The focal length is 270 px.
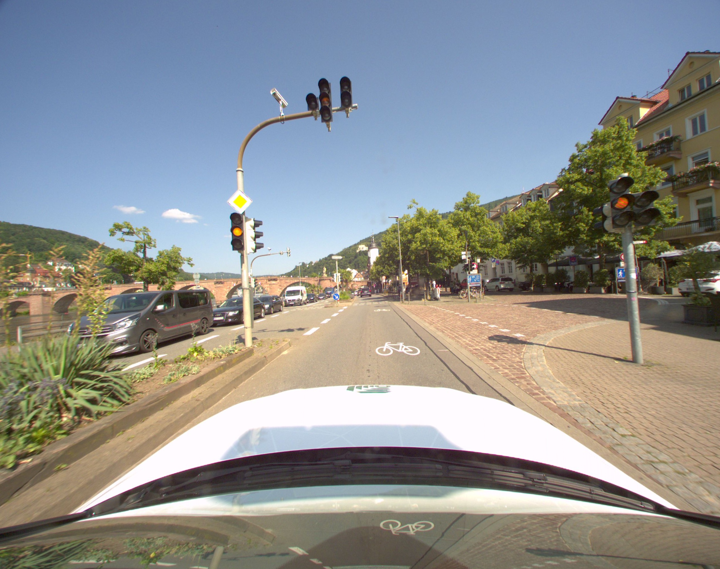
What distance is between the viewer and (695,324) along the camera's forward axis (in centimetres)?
757

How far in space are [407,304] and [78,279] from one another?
61.4 feet

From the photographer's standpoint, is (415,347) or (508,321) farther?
(508,321)

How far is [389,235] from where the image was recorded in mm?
30327

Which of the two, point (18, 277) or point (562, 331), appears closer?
point (18, 277)

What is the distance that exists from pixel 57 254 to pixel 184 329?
801 centimetres

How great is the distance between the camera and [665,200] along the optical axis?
18937mm

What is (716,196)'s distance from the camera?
19908 mm

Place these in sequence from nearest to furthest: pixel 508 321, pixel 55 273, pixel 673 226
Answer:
1. pixel 55 273
2. pixel 508 321
3. pixel 673 226

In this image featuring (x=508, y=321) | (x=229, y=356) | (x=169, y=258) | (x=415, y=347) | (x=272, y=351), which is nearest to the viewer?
(x=229, y=356)

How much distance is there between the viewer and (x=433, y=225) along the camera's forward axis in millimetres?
23864

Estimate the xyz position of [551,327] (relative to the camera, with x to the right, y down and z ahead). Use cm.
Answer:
(567, 133, 820)

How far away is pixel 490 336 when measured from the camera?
723cm

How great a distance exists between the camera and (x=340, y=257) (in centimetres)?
2665

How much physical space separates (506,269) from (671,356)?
4110 centimetres

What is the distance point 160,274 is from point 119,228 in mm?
3188

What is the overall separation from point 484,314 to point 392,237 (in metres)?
18.5

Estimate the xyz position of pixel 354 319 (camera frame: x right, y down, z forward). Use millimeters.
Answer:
(-500, 1738, 13062)

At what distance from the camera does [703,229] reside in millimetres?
20817

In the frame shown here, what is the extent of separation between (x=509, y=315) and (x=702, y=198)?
948 inches

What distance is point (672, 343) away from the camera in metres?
5.92

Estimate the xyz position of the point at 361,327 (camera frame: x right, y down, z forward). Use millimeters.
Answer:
(-122, 1625, 9902)

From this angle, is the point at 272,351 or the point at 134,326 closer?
the point at 272,351
